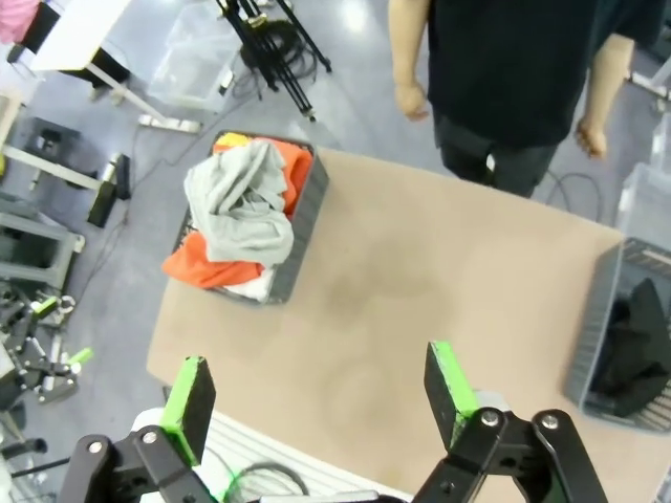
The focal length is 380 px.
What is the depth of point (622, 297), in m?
0.573
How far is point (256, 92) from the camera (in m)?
1.882
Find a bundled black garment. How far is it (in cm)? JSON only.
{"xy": [632, 374], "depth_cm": 43.9}
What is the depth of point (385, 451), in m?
0.652
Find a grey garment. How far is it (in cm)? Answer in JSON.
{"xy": [234, 189], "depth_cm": 52.8}
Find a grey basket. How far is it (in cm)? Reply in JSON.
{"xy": [634, 261], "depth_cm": 56.1}
